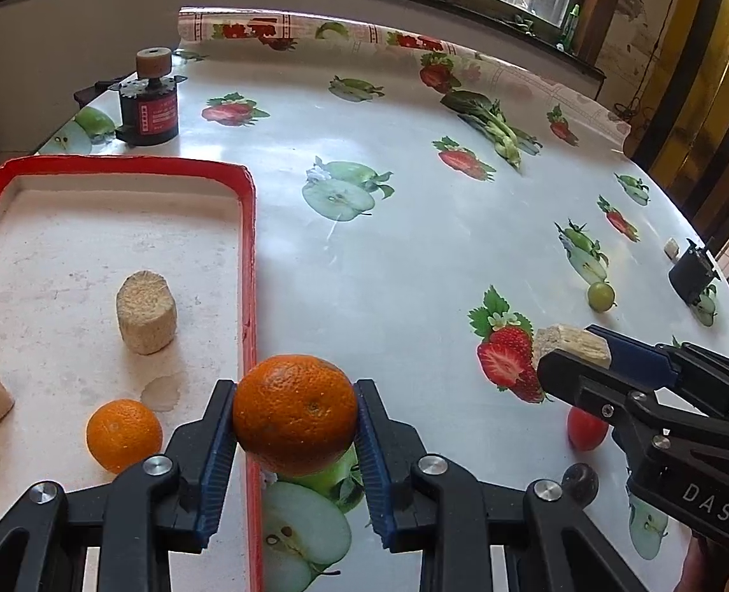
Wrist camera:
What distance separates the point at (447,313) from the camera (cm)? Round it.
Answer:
27 cm
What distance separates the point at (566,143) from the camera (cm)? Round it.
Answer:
62 cm
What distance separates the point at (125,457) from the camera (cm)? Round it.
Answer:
13 cm
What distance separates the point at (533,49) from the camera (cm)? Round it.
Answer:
113 cm
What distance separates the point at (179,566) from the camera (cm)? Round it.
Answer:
13 cm
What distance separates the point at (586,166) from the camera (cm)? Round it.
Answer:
58 cm
